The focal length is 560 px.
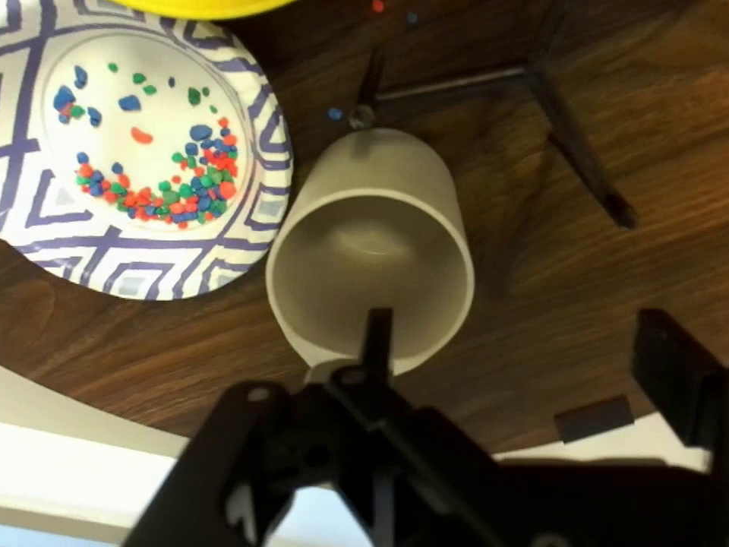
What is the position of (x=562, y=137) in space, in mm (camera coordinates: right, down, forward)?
(70, -48, 192)

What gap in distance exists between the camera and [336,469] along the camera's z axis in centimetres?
11.8

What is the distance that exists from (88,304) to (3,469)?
486 millimetres

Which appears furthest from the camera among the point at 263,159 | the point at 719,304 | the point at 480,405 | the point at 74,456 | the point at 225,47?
the point at 74,456

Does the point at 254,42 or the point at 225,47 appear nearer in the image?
the point at 225,47

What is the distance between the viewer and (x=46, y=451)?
0.675 meters

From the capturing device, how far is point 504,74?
0.180m

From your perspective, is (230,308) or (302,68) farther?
(230,308)

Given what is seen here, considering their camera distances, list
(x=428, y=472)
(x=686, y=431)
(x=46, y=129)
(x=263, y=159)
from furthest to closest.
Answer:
(x=46, y=129), (x=263, y=159), (x=686, y=431), (x=428, y=472)

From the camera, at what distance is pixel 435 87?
0.185m

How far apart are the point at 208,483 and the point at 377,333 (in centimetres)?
6.2

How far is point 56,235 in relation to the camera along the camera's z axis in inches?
11.44

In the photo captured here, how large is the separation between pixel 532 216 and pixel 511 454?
0.184m

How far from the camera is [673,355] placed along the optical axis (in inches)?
5.19

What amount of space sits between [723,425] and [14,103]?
11.98 inches

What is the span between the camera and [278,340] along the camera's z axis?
350 millimetres

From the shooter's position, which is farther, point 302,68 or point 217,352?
point 217,352

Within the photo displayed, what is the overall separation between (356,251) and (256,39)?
11.5cm

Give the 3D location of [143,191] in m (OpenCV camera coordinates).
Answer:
(-0.114, -0.043, 0.301)

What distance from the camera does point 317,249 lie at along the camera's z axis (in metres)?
0.285

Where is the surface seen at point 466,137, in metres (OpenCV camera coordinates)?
(0.053, -0.070, 0.284)

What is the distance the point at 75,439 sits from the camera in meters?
0.662

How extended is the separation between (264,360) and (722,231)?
281 millimetres
